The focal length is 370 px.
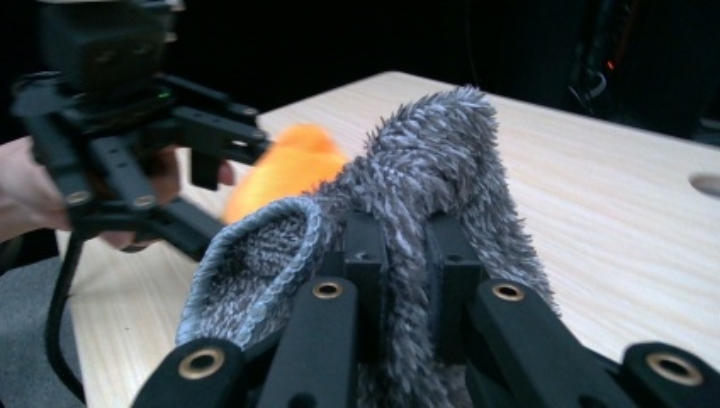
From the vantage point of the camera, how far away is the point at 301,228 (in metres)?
0.093

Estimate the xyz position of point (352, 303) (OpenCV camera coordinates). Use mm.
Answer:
(-1, 17, 64)

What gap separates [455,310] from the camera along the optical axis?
73 mm

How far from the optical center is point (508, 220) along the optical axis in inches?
3.91

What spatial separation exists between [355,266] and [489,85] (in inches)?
63.04

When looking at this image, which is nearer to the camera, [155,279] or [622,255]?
[622,255]

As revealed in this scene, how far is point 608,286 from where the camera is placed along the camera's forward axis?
0.268 meters

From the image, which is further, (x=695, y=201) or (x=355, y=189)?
(x=695, y=201)

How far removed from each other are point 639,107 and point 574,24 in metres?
0.506

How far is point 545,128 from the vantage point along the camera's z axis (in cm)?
48.6

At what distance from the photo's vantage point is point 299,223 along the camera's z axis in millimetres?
93

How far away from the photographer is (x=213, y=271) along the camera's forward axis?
95 mm

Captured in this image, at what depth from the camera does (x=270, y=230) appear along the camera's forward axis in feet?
0.311

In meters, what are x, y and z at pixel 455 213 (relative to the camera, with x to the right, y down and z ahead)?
(0.025, 0.002, 0.095)

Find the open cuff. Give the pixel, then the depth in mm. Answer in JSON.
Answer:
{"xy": [255, 255], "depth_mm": 94}

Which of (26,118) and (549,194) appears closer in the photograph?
(26,118)

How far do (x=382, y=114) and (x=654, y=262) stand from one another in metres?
0.390
